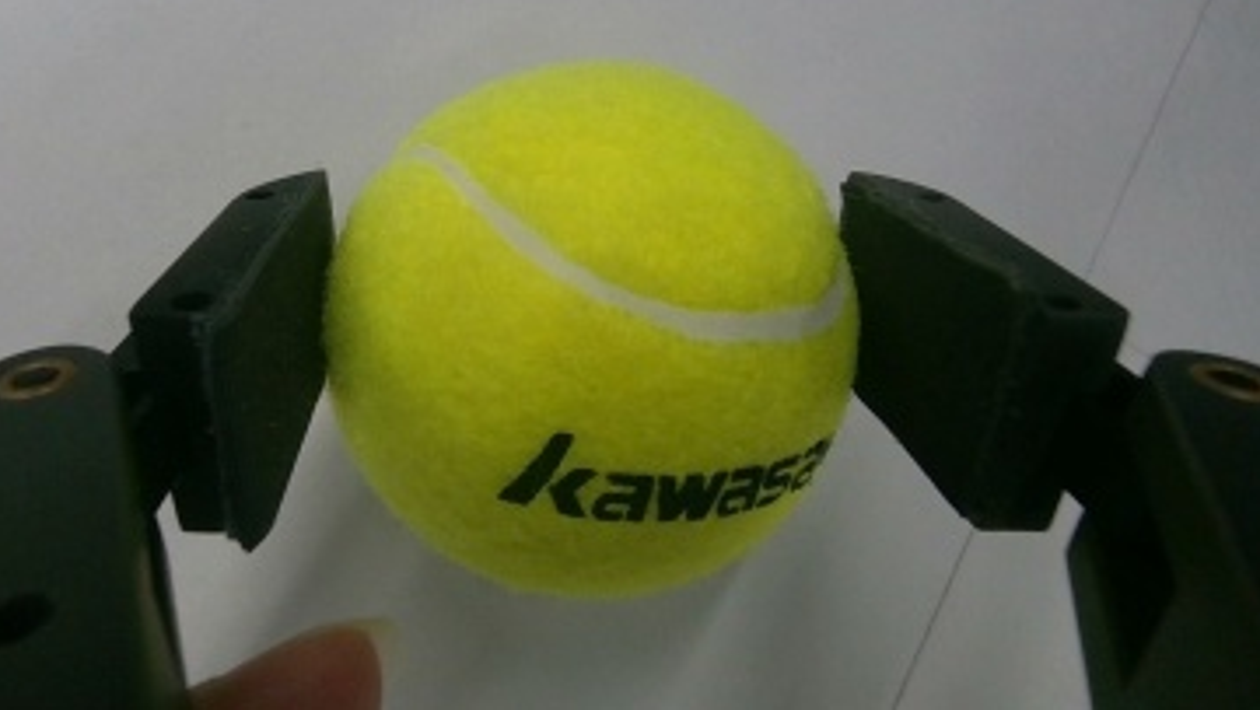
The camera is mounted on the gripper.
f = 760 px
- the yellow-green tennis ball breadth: 5.5 centimetres.
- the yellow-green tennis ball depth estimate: 6.2 centimetres.
